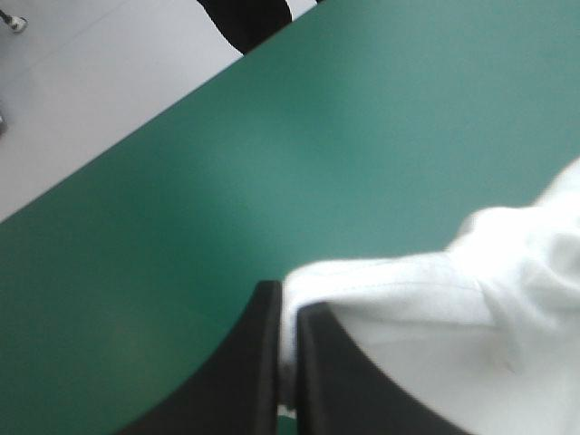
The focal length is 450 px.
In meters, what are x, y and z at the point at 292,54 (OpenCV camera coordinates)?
(0.007, -0.168, 0.536)

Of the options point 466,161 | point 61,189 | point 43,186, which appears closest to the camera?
point 466,161

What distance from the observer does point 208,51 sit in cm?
189.1

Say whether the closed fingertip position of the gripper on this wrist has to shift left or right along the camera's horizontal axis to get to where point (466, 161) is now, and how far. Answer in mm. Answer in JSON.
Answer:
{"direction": "right", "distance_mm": 157}

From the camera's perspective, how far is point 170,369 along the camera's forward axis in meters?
0.392

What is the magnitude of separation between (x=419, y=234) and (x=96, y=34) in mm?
2220

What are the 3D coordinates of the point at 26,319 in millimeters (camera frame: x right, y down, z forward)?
(-269, 129, 468)

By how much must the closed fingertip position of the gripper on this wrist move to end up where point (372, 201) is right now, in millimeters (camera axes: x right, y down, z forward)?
(76, -26, 289)

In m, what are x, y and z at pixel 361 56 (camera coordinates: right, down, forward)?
(0.083, -0.155, 0.501)

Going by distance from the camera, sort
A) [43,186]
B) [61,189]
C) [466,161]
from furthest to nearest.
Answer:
[43,186]
[61,189]
[466,161]

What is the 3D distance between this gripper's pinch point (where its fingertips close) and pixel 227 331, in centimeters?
29.2

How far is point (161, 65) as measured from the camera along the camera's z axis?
1937 mm

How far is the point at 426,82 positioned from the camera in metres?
0.456

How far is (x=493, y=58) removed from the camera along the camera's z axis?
445mm

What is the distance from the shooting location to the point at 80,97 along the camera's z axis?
2.002m

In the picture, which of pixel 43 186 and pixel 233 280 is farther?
pixel 43 186

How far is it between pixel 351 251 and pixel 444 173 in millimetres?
109

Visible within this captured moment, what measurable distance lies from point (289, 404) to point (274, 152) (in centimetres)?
37.6

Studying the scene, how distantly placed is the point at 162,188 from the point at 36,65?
6.973 ft

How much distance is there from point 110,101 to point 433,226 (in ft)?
6.033

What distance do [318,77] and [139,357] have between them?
34.1 cm

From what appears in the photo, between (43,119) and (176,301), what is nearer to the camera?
(176,301)

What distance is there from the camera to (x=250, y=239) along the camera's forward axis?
430 mm

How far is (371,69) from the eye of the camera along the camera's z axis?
0.487m

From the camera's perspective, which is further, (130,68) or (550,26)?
(130,68)

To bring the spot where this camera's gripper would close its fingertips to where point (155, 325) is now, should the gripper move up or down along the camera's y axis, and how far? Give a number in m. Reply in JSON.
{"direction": "down", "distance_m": 0.090}

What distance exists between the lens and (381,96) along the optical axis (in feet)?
1.526
